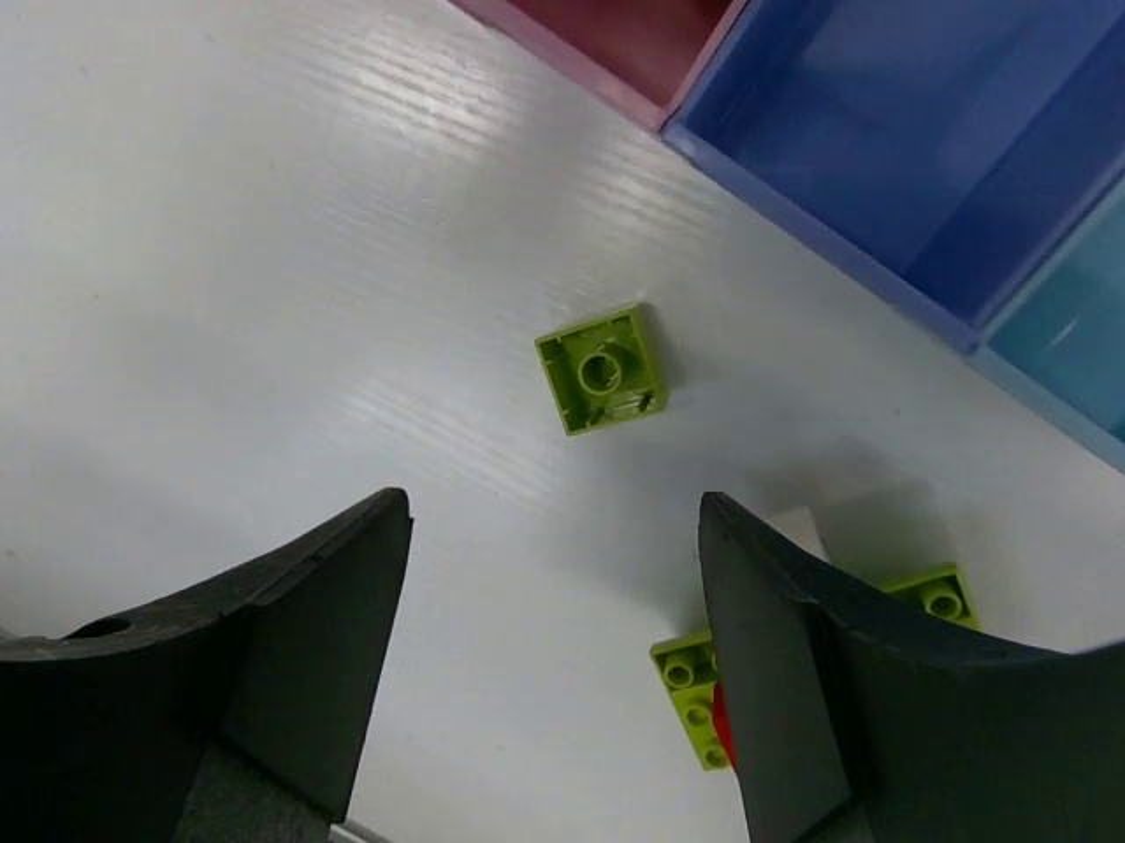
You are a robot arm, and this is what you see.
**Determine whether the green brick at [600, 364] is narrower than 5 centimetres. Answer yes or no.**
yes

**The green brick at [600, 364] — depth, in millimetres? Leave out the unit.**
212

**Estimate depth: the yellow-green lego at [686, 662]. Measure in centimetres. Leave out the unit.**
21.6

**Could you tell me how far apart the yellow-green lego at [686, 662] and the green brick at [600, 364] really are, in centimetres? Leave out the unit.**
9.7

